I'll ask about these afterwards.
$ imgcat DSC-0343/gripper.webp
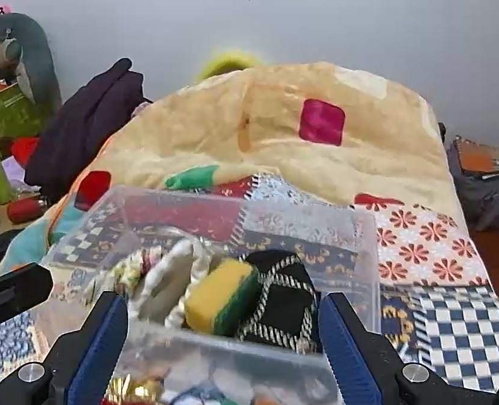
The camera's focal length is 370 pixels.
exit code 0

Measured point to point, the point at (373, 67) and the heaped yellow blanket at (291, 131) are 0.92 m apart.
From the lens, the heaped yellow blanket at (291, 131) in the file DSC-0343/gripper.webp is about 0.69 m away.
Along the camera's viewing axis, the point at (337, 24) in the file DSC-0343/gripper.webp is 1.31 m out.
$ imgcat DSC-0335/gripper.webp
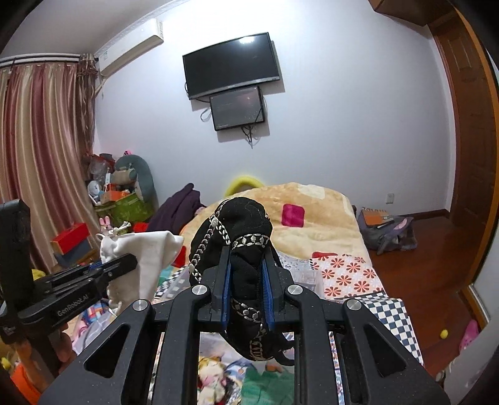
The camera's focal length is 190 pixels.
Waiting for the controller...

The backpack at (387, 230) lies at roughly 1.05 m from the camera.
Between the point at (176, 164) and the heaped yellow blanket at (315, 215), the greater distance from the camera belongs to the point at (176, 164).
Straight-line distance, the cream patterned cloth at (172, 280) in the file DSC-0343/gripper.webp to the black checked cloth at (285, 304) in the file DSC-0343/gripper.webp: 0.09 m.
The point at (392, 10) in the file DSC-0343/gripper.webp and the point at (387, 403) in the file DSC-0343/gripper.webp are 1.50 m apart.
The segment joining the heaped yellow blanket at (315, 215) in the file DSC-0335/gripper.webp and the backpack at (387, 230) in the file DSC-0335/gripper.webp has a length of 0.81 m.
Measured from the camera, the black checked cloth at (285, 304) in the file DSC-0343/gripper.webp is 0.27 m away.
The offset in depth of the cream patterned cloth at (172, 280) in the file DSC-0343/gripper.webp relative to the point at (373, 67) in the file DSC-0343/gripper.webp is -1.12 m.
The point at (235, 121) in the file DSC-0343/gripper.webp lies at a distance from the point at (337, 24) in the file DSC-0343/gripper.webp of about 0.90 m.
